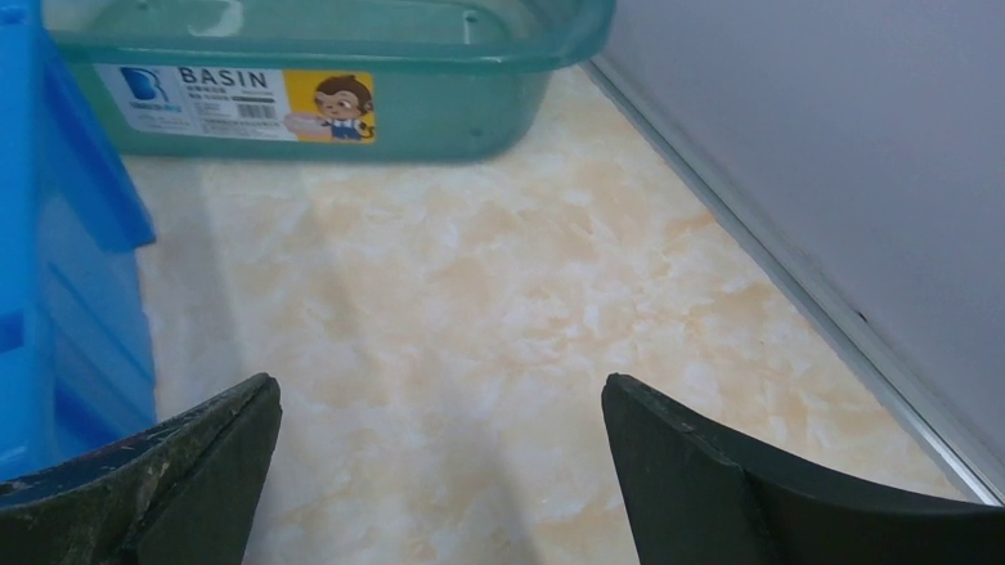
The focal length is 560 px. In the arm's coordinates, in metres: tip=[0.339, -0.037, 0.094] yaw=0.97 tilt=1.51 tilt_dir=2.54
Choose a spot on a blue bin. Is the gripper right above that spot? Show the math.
Blue bin: at (25, 196)
Where the gripper would land: (442, 490)
Gap right in the picture ≈ -0.110 m
Gap up in the picture ≈ 0.036 m
Picture right, in the arm's axes = (cos(yaw), sin(yaw)) = (cos(0.97), sin(0.97)) = (0.565, 0.825)
Picture up, in the arm's axes = (-sin(yaw), cos(yaw)) = (-0.825, 0.565)
Move = gap right × picture right + gap up × picture up = -0.110 × (0.565, 0.825) + 0.036 × (-0.825, 0.565) = (-0.092, -0.070) m
Target = tip + move = (0.339, -0.037) + (-0.092, -0.070) = (0.247, -0.107) m
Distance to move = √((-0.092)² + (-0.070)²) = 0.116 m
Lined up (within 0.02 m)? 0.116 ≥ 0.02, so no
